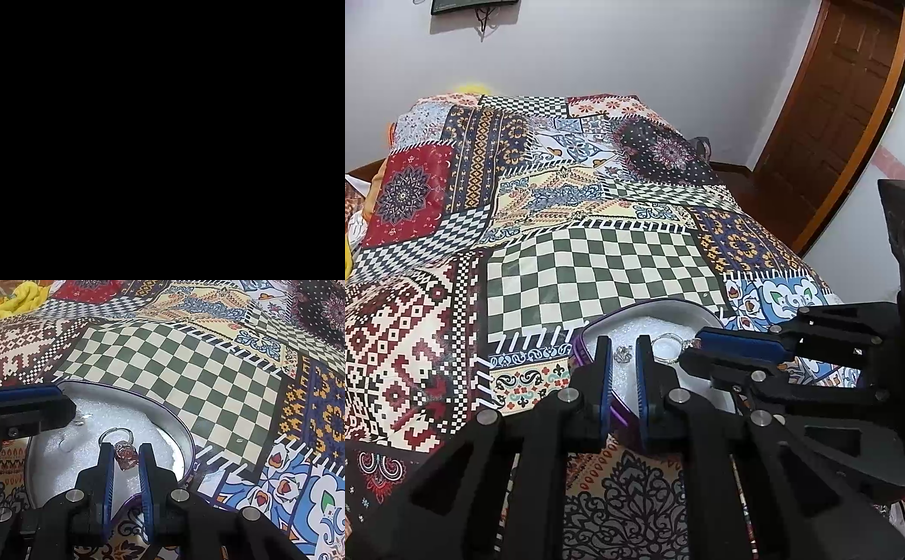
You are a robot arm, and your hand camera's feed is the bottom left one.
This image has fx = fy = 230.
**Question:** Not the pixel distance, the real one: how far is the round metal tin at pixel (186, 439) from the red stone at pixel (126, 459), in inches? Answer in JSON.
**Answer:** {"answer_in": 1.5}

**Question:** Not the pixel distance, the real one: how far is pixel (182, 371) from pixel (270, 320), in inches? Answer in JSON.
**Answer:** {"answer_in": 9.5}

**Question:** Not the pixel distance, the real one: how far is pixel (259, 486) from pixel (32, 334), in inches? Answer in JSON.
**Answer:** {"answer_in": 10.9}

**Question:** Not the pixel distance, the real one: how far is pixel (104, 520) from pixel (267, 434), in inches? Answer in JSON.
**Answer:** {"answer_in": 5.8}

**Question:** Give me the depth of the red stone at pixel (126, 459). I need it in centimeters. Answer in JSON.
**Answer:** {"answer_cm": 13.1}

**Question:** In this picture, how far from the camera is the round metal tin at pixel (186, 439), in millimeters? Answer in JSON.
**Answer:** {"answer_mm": 140}

